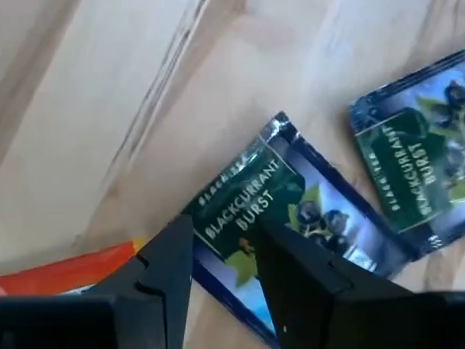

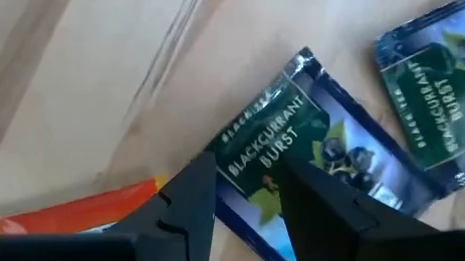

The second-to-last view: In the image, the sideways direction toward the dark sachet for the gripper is right.
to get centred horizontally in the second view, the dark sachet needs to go left.
